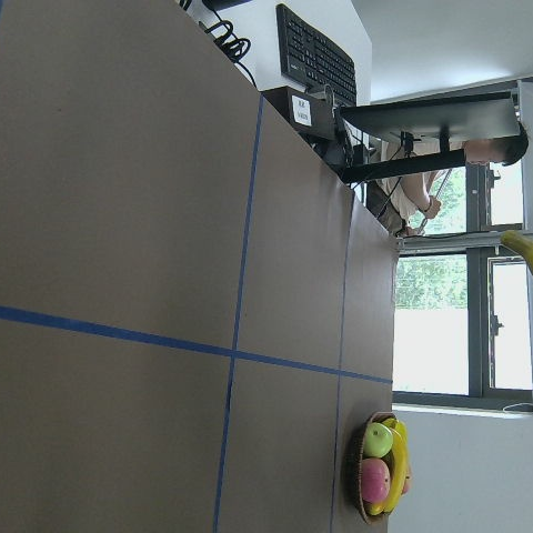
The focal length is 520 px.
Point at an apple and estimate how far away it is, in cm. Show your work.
Pixel: (378, 438)
Edge pixels: (377, 456), (380, 423)
Size in the image = √((380 − 377)² + (456 − 423)²) = 33 px
Physical size ≈ 6.7 cm
Distance = focal length × physical size / size in the image = 520 × 6.7 / 33 = 105.6 cm
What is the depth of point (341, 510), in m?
1.031
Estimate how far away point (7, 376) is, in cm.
40.5
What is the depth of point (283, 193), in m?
0.849
